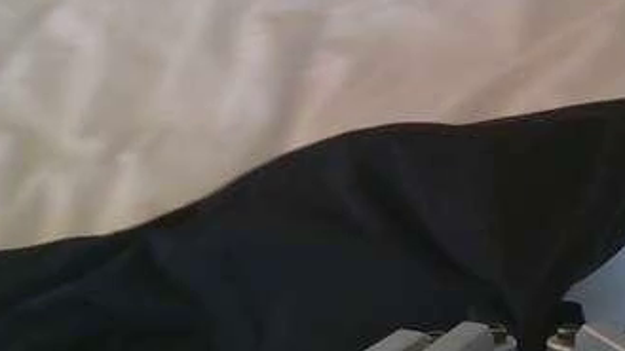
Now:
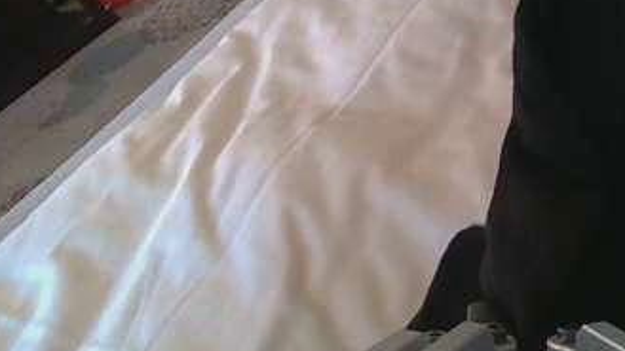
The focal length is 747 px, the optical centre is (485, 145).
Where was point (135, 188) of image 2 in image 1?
out of view
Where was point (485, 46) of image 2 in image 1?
out of view
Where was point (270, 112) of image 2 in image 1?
out of view
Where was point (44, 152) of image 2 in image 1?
out of view
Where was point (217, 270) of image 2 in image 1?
out of view
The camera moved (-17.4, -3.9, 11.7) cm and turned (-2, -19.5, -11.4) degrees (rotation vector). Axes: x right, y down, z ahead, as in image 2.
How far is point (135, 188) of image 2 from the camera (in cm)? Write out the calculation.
Match in image 1: out of view, so can't triangulate
Estimated depth ≈ 58.3 cm
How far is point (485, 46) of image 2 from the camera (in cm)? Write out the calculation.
Match in image 1: out of view, so can't triangulate
Estimated depth ≈ 55.8 cm
